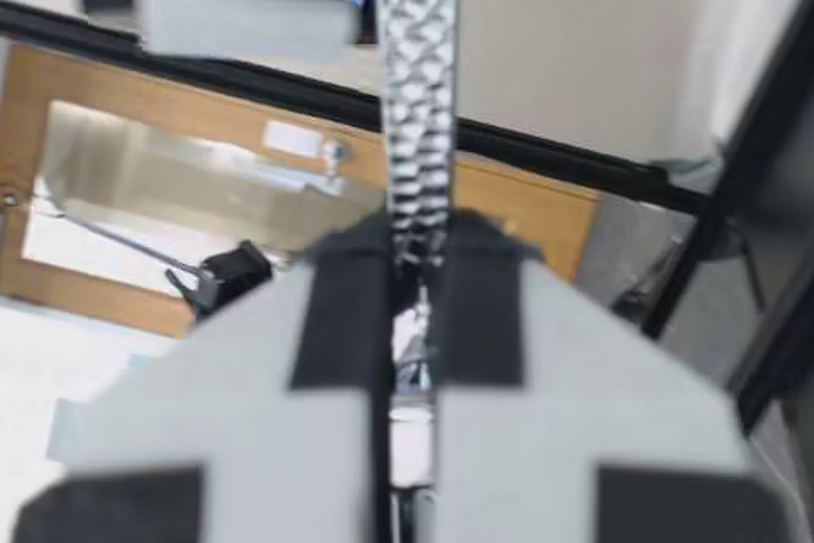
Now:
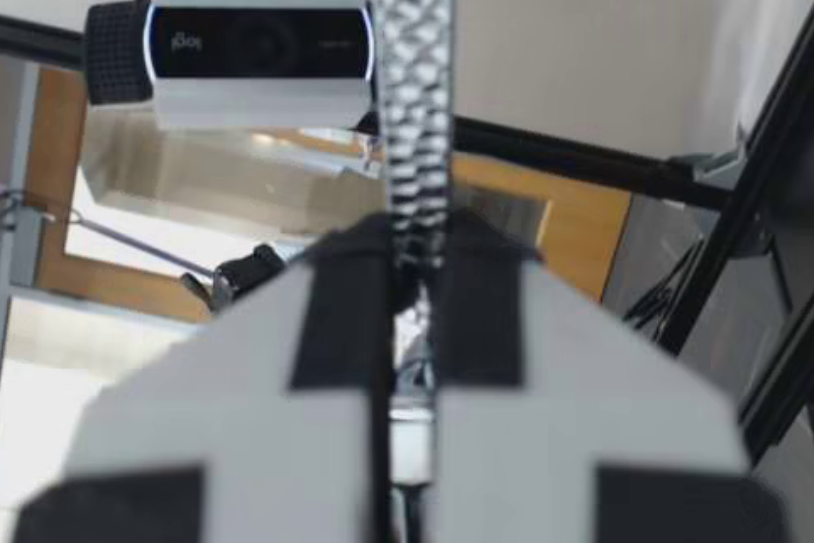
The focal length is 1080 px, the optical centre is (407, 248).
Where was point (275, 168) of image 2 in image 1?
[235, 182]
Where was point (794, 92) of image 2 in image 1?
[768, 100]
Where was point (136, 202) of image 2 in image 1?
[94, 210]
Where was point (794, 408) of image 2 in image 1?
[763, 405]
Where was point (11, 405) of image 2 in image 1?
out of view
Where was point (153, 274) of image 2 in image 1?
[108, 282]
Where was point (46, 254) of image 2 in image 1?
[5, 258]
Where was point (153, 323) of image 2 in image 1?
[109, 331]
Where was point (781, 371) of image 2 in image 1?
[753, 367]
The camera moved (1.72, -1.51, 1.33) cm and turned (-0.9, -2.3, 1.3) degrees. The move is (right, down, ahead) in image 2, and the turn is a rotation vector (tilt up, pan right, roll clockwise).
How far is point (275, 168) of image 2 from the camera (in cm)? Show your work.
Match in image 1: (235, 182)
Lens distortion: small
With the camera's turn undone = (235, 182) rotated by (0.9, 2.3, -1.3) degrees = (277, 169)
Disparity in x = 277 − 275 = 2 px, too small to triangulate
Depth ≈ 434.0 cm
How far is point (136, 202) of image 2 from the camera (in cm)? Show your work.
Match in image 1: (94, 210)
Lens distortion: small
With the camera's turn undone = (94, 210) rotated by (0.9, 2.3, -1.3) degrees = (139, 200)
Disparity in x = 139 − 136 = 3 px, too small to triangulate
Depth ≈ 441.9 cm
